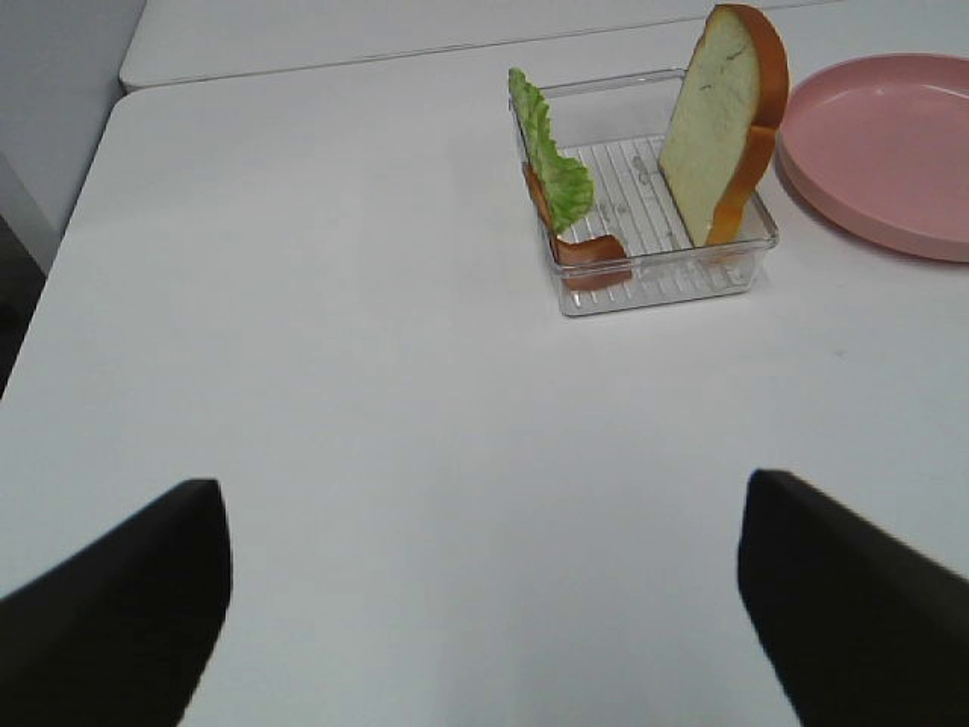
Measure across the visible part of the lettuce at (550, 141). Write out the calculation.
Real span ≈ 9.9 cm
Edges: (528, 80), (578, 219)
Span in pixels = √((578 − 528)² + (219 − 80)²) = 148 px
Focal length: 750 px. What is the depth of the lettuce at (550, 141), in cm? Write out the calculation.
Distance from the camera = focal length × real span / span in pixels = 750 × 9.9 / 148 = 50.2 cm
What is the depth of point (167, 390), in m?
0.456
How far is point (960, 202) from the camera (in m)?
0.505
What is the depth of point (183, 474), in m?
0.416
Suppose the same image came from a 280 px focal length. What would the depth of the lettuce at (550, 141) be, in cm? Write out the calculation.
Distance from the camera = focal length × real span / span in pixels = 280 × 9.9 / 148 = 18.7 cm
